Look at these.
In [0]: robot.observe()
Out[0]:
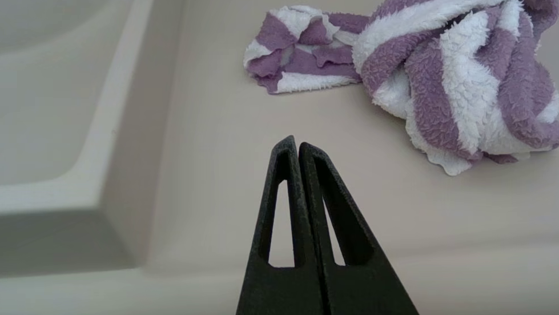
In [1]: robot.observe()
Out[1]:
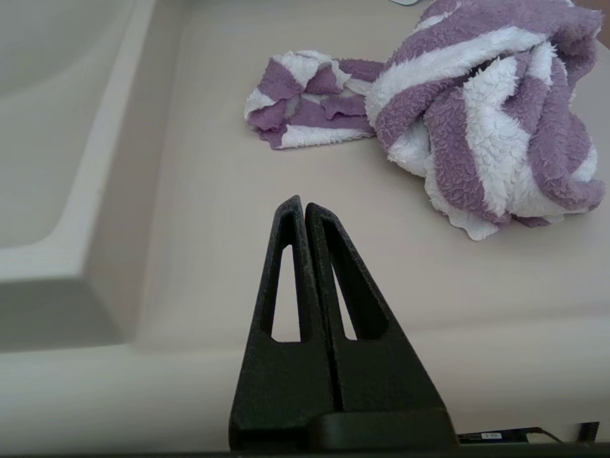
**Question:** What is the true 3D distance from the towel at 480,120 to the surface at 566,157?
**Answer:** ~4.0 centimetres

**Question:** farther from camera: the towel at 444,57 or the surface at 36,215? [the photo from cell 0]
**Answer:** The farther one is the towel at 444,57.

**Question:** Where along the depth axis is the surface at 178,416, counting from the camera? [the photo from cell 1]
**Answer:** Maybe 17.3 centimetres.

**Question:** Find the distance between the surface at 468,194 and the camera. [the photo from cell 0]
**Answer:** It's about 22.2 centimetres away.

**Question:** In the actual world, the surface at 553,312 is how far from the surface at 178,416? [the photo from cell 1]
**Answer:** Straight line: 18.5 centimetres.

